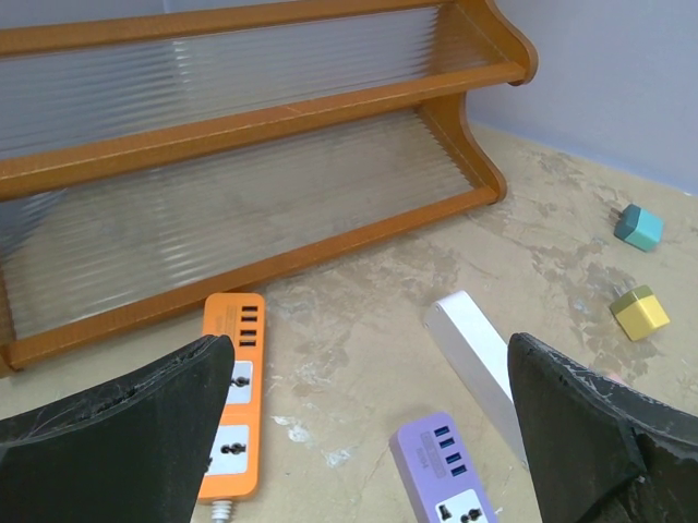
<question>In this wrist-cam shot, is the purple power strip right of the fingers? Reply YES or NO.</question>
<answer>YES</answer>
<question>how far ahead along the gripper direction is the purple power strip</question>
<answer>Something like 2.9 cm.</answer>
